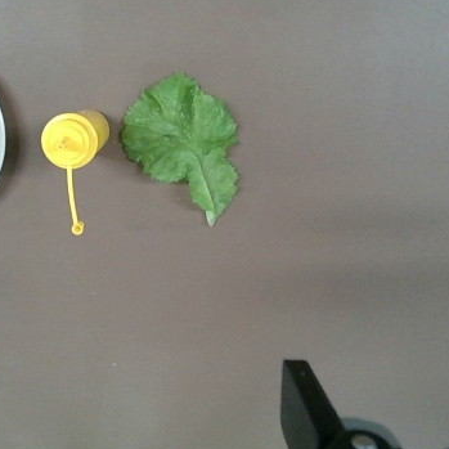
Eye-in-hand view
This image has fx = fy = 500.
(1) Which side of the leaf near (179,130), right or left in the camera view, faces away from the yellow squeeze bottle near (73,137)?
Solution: Right.
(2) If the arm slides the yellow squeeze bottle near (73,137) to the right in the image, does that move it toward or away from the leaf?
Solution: Toward.
